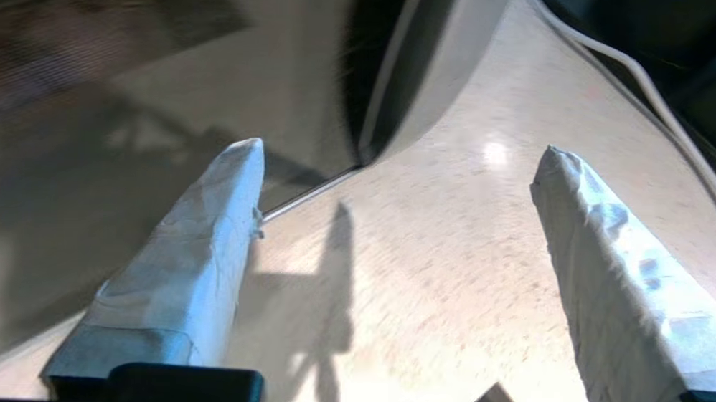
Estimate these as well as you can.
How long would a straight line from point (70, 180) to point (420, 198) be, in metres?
approximately 0.231m
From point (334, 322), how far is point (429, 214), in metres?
approximately 0.106m
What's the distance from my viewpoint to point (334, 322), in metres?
approximately 0.309m
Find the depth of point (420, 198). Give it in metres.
approximately 0.352m
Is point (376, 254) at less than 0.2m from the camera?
no
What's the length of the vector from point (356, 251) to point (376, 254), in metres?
approximately 0.015m
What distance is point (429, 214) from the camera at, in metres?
approximately 0.348m
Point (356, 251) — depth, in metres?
approximately 0.330m
